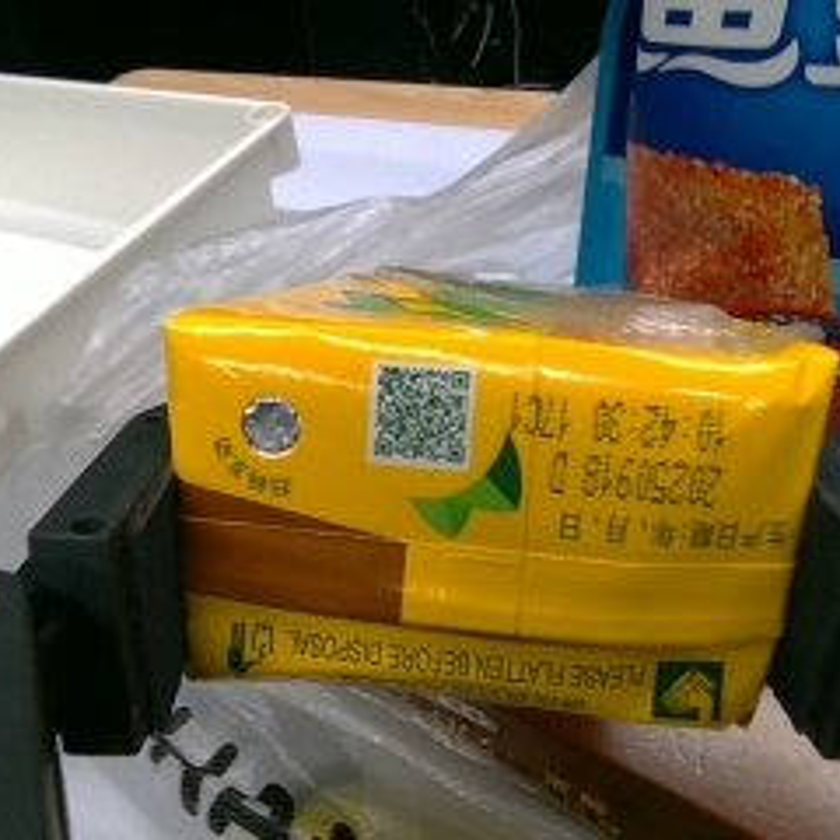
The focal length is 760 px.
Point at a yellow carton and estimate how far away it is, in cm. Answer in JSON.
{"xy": [495, 463], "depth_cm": 7.6}
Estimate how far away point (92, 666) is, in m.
0.073
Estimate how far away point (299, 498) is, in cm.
8.0
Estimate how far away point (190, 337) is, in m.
0.078
